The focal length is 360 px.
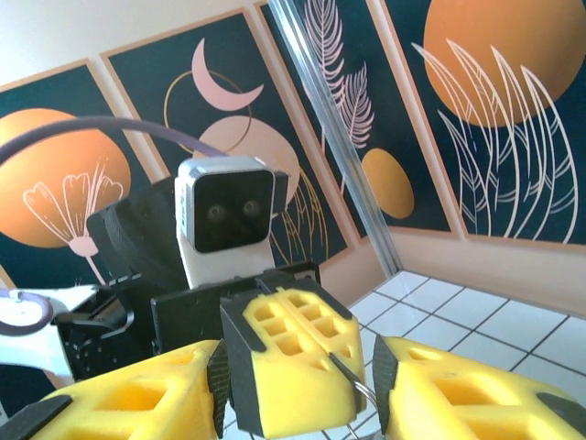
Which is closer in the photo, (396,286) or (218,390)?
(218,390)

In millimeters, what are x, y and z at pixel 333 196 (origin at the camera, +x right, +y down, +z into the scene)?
(103, -68, 914)

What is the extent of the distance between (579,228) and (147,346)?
0.571 meters

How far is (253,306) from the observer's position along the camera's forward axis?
162 millimetres

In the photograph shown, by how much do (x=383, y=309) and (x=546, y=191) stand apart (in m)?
0.405

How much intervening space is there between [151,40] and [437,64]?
55.8 cm

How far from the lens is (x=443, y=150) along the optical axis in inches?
25.54

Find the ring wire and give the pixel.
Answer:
(368, 392)

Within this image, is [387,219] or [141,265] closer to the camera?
[141,265]

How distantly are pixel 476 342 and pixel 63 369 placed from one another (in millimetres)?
578

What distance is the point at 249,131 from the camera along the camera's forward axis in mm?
826

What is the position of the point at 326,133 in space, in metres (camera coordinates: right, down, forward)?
(0.083, -0.223, 0.893)

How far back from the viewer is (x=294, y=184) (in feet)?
2.868

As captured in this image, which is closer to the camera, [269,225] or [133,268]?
[269,225]

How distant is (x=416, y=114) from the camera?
662 mm

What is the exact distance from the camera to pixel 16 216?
2.188ft

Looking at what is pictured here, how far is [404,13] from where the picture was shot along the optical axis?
57.9 centimetres

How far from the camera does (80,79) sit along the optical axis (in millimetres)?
691
